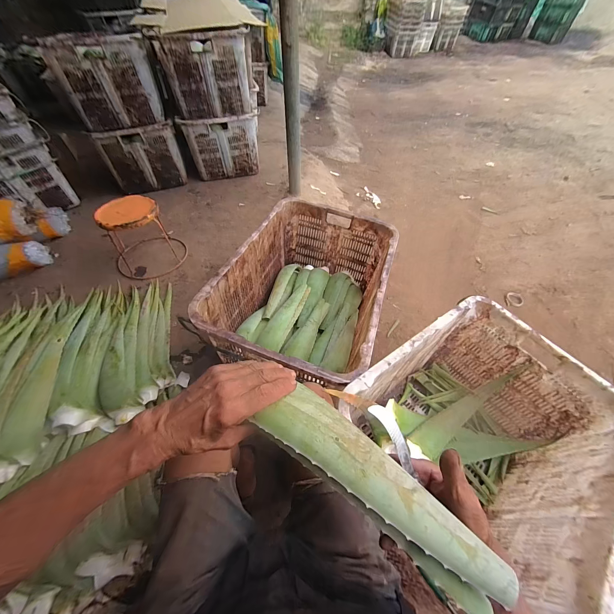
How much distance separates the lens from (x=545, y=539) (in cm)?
50.7

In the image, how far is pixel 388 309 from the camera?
116.8 centimetres

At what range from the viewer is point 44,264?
3.400ft

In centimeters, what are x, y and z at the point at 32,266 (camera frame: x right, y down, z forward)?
(-109.3, -15.9, 103.5)

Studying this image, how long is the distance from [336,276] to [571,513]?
0.854m

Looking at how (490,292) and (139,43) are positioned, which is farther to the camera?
(490,292)

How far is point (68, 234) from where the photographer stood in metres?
1.182

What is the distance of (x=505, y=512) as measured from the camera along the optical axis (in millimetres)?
645

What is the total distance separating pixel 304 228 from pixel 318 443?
3.005 ft

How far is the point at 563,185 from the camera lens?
195.6cm

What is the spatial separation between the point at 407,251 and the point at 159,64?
146.6 centimetres

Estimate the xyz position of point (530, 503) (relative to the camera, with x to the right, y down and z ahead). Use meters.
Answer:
(0.527, 0.464, 0.613)

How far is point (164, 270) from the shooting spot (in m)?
1.114

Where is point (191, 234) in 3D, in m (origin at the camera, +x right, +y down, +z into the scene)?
(-0.567, -0.354, 1.272)

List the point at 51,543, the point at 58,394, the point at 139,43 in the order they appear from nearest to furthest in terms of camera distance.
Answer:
the point at 51,543, the point at 58,394, the point at 139,43

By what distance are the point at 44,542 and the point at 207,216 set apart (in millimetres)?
1354

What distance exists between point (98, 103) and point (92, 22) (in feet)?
2.984

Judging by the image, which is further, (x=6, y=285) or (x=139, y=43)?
(x=139, y=43)

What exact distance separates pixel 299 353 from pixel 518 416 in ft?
2.349

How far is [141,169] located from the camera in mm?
1331

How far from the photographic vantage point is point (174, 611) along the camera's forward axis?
30.9 cm

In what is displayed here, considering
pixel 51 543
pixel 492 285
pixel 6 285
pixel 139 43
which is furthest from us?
pixel 492 285

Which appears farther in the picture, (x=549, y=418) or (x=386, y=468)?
(x=549, y=418)
